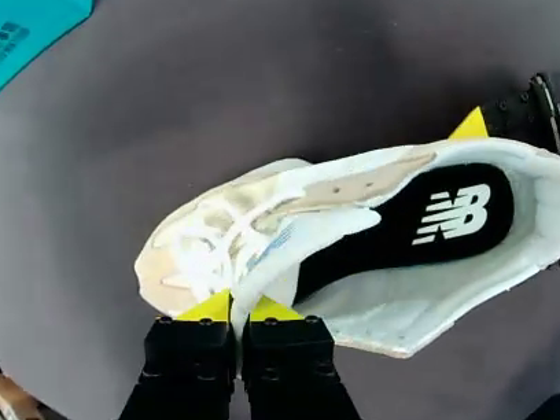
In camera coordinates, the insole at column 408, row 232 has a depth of 17.1 cm.
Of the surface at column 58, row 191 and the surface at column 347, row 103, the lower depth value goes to the surface at column 347, row 103.
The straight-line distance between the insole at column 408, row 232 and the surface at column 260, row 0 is 22.3 cm.
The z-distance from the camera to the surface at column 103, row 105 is 25.0 cm.
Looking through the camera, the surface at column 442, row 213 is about 16.4 cm away.
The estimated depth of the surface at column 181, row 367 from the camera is 7.1 cm.
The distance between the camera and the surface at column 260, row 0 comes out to 20.9 cm.
